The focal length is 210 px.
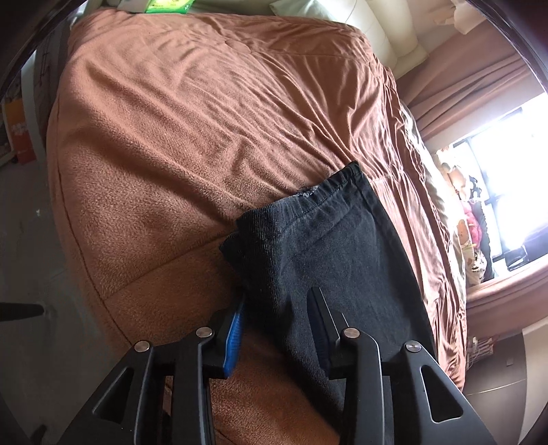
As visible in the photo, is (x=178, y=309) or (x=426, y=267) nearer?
(x=178, y=309)

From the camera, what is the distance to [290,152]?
0.213 m

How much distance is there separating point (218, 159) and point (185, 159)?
27 mm

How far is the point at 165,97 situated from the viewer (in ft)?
0.404

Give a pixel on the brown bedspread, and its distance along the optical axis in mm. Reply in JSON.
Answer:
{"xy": [206, 120], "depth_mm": 146}

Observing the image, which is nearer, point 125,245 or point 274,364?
point 125,245

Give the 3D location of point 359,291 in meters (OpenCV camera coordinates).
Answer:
(0.079, 0.051, 0.182)

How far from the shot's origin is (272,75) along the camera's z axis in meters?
0.274

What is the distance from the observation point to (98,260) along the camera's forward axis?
0.239ft

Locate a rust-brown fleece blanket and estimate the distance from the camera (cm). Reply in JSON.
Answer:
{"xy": [171, 137], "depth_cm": 11.8}

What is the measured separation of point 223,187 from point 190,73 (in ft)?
0.492

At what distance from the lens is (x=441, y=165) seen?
1.102m

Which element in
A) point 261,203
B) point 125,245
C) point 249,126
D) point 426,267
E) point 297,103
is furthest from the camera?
point 426,267

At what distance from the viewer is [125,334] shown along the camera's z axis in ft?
0.238

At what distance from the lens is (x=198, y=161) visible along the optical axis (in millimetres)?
129

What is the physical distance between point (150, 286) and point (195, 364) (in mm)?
48

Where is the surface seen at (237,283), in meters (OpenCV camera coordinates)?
(-0.021, 0.026, 0.118)

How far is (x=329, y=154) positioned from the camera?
267mm

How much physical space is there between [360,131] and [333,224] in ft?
1.160
